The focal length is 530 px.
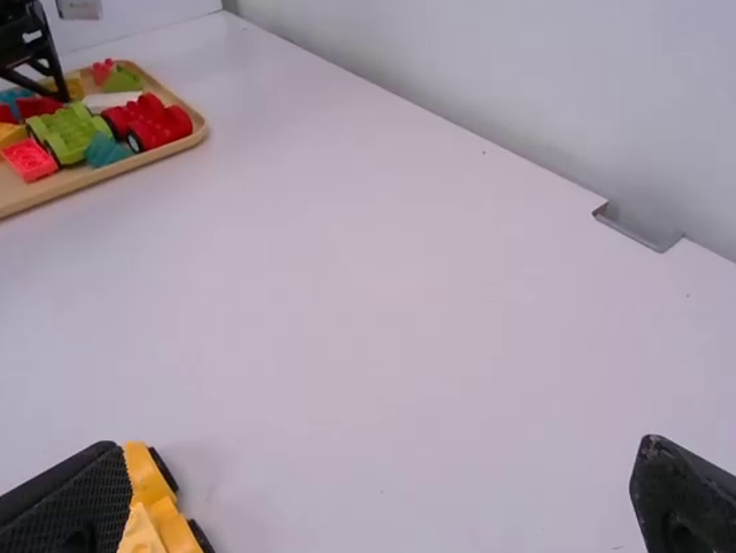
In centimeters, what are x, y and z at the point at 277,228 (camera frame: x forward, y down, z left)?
(43.3, -4.0, 7.4)

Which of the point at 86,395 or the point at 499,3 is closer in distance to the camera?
the point at 86,395

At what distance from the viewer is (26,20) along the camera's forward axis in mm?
507

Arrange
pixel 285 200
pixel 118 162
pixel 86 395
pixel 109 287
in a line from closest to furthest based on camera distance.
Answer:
1. pixel 86 395
2. pixel 109 287
3. pixel 285 200
4. pixel 118 162

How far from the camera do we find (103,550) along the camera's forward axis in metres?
0.09

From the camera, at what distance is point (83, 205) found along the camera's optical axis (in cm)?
47.0

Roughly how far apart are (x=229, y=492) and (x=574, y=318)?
0.24m

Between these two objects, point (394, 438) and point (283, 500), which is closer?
point (283, 500)

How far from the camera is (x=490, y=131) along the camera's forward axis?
0.54 meters

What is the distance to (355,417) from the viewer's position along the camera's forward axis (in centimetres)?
30.2

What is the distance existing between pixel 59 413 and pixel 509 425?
0.869ft

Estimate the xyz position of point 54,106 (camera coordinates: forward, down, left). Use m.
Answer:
(0.568, -0.184, 0.340)

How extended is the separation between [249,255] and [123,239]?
11.2cm

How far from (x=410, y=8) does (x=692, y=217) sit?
1.159 feet

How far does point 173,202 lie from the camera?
1.526ft

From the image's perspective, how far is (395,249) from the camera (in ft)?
1.33

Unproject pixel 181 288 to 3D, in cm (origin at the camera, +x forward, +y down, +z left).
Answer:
(38.6, 0.9, 13.7)

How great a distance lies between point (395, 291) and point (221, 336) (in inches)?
4.84

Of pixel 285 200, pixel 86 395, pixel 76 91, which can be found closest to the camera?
pixel 86 395

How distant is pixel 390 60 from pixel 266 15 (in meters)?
0.30

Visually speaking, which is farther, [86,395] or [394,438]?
[86,395]

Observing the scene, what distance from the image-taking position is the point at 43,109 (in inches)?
22.40

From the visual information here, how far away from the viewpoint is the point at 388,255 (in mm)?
403
